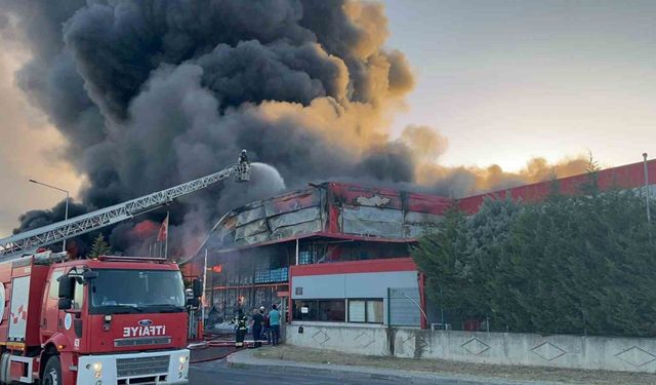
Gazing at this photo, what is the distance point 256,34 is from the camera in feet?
185

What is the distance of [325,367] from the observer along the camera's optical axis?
1636 cm

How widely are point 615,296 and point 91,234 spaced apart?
47.3 meters

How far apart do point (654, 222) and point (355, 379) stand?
775 cm

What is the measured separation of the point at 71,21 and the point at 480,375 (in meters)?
58.6

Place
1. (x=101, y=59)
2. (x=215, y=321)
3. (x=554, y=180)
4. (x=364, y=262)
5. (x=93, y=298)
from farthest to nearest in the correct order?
(x=101, y=59), (x=215, y=321), (x=364, y=262), (x=554, y=180), (x=93, y=298)

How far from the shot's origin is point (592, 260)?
14.6 meters

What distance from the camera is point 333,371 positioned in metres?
15.7

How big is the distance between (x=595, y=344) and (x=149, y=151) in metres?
47.8

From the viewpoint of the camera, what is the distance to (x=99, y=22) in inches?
2244

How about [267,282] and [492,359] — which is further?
[267,282]

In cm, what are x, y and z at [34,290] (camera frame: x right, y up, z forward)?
(-538, -178, 1136)

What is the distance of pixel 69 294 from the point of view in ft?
32.6

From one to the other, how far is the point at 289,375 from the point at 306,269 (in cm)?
913

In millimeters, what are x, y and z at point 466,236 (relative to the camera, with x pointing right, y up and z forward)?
(4148, -1316, 18516)

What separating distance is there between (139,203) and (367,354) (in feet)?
98.6

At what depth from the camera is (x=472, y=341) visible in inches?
656

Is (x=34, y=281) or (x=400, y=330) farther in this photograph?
(x=400, y=330)

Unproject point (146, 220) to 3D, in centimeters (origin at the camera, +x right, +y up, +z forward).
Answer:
(-1555, -236, 5297)

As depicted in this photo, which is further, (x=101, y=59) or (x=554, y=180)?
(x=101, y=59)

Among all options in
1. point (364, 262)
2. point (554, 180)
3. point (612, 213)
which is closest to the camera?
point (612, 213)

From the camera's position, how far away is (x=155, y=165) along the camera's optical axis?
182 feet

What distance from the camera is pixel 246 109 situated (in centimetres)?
5175
